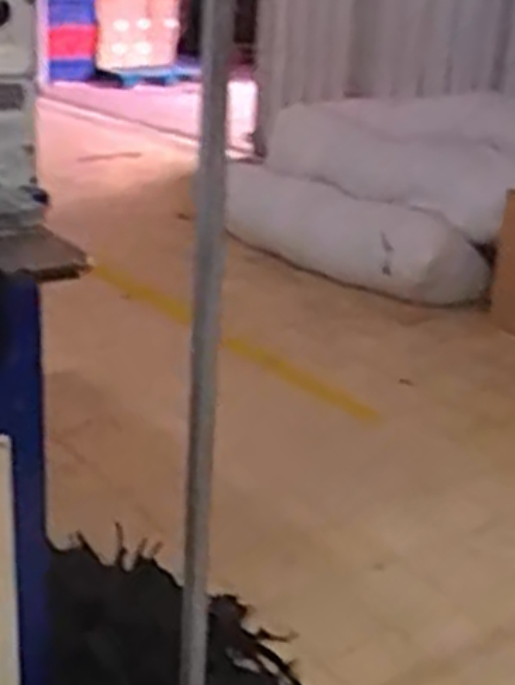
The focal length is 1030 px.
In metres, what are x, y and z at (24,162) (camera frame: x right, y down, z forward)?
(-0.324, -0.251, 1.420)

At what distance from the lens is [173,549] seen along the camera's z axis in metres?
2.689

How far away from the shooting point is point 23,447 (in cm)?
150.0

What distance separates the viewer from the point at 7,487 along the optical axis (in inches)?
59.67

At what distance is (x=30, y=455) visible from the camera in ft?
4.955

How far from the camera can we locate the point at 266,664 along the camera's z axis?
2.025 meters

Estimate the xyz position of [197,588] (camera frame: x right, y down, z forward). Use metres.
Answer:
(-0.098, 0.403, 1.677)

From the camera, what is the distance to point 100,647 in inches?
67.84

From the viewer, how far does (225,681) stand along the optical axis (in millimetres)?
1990

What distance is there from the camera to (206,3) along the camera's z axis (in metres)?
1.320

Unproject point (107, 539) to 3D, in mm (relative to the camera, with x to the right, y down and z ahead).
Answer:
(-428, 563, 2906)

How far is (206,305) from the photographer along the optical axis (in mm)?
1455
